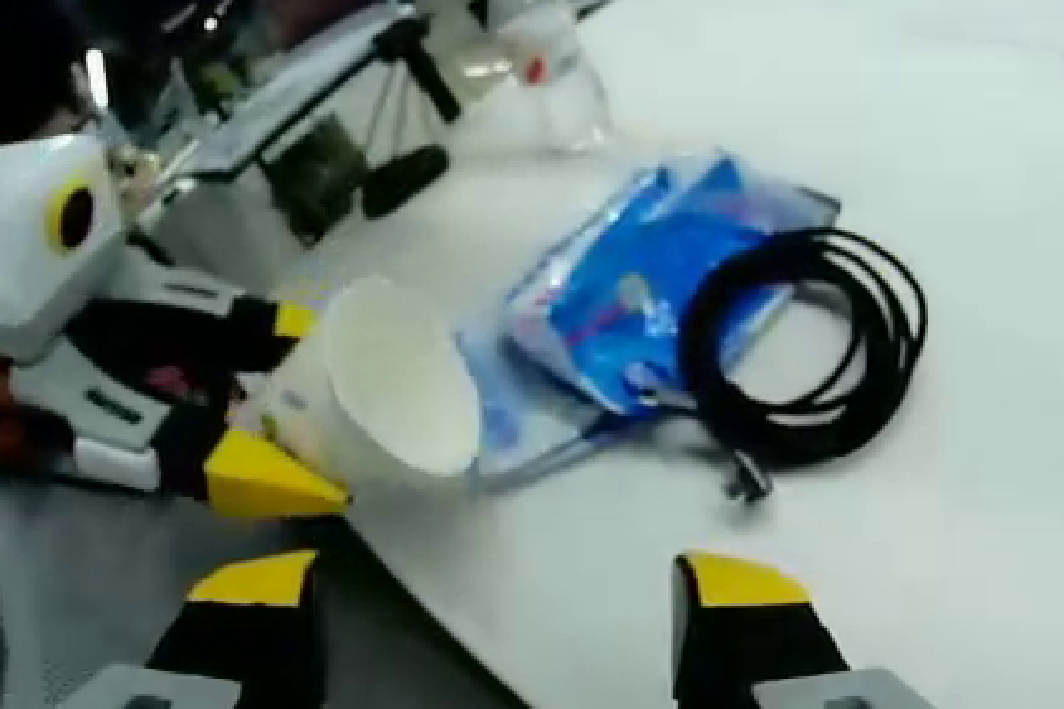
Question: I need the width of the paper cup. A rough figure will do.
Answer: 67 millimeters.

